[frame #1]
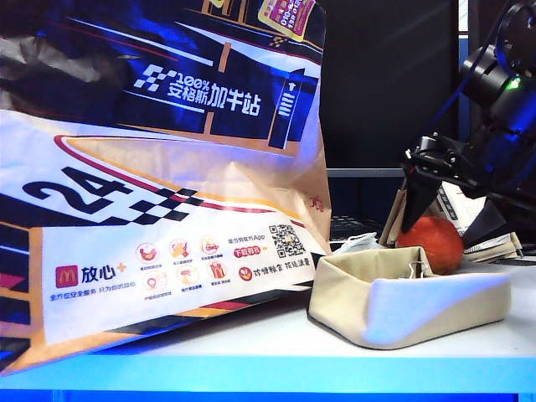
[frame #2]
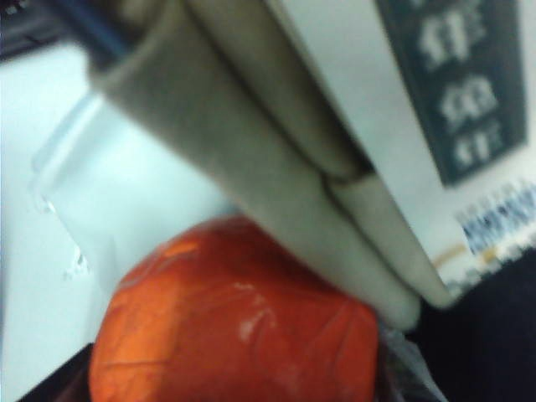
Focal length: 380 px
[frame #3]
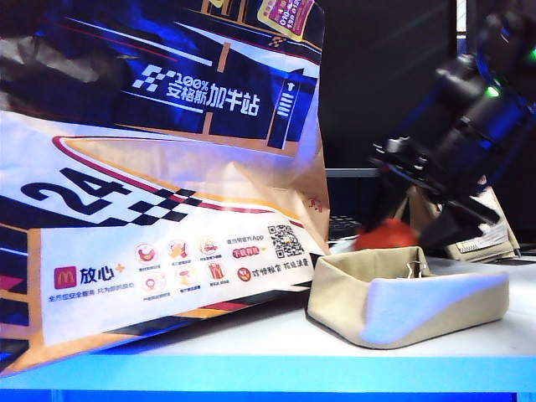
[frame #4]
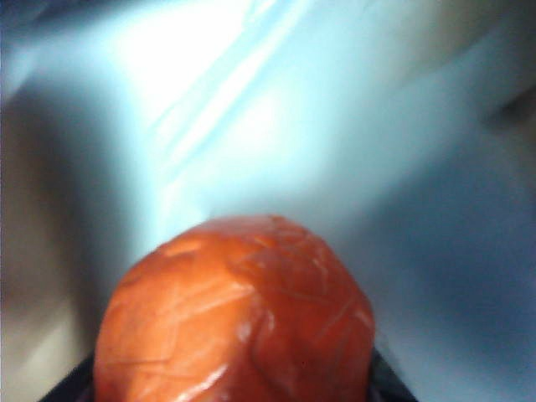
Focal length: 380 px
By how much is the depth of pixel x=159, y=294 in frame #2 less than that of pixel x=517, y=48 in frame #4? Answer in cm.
3.7 centimetres
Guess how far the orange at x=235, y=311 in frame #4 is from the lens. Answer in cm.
~7.0 centimetres
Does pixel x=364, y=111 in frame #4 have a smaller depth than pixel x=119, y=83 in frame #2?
no
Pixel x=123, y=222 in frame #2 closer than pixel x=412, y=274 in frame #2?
no
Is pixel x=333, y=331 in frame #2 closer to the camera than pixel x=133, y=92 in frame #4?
yes
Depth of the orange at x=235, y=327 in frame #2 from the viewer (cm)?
~7.4 centimetres
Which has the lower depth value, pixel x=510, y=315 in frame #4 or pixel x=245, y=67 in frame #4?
pixel x=510, y=315 in frame #4
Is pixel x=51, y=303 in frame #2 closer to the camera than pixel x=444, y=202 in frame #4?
no
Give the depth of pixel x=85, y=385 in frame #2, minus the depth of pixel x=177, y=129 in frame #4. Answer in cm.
-8.5 centimetres
